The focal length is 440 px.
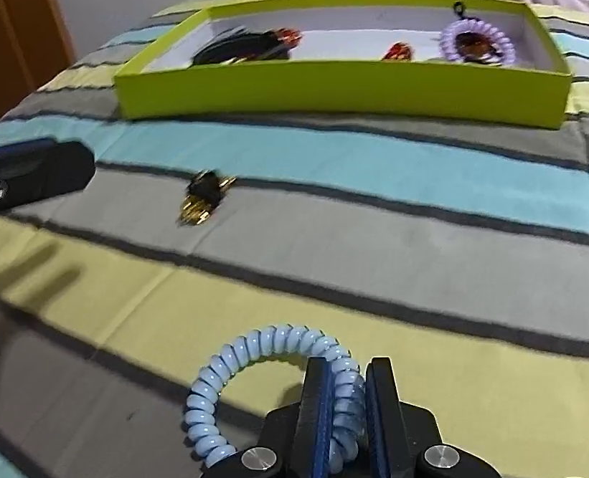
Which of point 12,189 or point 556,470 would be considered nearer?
point 556,470

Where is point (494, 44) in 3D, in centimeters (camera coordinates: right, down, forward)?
(13.3, -13.6, 25.9)

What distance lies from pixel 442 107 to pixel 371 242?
0.099 meters

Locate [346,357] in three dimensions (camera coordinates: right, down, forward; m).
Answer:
(0.016, 0.036, 0.132)

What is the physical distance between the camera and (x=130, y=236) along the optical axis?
198 millimetres

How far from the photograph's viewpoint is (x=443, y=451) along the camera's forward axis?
0.071m

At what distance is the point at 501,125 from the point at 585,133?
0.158ft

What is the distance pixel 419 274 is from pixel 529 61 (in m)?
0.218

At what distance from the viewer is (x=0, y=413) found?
5.38 inches

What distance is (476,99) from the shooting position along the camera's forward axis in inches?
8.24

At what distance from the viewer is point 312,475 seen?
7.1 cm

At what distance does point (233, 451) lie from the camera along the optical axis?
11.6cm

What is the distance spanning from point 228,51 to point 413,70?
14.6cm

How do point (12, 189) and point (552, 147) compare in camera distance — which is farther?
point (552, 147)

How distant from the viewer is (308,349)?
0.447ft

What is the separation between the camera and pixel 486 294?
144 millimetres

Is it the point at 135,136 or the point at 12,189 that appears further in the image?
the point at 135,136

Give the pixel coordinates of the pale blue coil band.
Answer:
(233, 368)

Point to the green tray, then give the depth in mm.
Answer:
(348, 92), 229 mm
